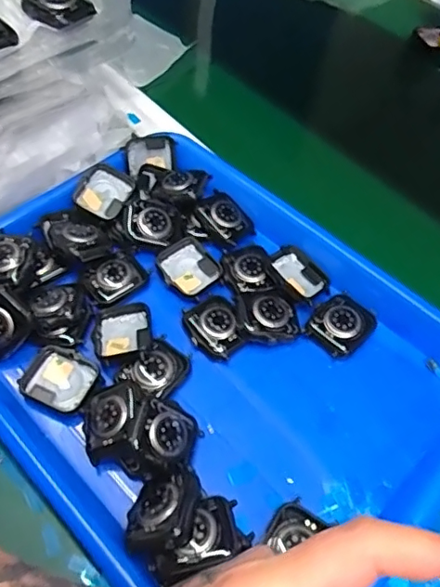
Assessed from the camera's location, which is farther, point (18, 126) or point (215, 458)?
point (18, 126)

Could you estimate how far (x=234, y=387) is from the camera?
0.36m

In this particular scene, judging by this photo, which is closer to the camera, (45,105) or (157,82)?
(45,105)

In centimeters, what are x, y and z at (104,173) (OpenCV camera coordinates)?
(-9.0, -9.4, 42.5)

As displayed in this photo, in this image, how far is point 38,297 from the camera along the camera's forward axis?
372 millimetres

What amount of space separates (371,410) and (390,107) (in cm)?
152.0

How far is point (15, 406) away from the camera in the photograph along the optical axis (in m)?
0.34

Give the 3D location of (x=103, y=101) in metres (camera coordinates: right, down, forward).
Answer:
(-0.091, -0.150, 0.422)

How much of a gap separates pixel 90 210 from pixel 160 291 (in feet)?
0.29

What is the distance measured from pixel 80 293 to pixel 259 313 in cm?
12.5

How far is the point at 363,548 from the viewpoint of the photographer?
0.18 m

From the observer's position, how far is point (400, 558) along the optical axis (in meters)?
0.17

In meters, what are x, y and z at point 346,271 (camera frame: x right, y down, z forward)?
(0.092, -0.016, 0.399)

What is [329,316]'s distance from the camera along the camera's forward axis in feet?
1.23

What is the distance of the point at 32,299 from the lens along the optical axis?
0.37m

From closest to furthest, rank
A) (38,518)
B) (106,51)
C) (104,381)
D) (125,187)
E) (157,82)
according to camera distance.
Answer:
(38,518) < (104,381) < (106,51) < (125,187) < (157,82)

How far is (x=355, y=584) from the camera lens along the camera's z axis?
0.577 feet

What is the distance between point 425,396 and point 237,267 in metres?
0.15

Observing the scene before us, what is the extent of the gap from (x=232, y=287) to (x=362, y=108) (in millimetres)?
1491

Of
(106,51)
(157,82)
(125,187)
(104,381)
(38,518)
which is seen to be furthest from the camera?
(157,82)

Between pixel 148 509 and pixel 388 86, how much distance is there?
1.61 m

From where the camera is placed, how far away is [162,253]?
0.40 m

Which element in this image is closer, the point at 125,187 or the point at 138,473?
the point at 138,473
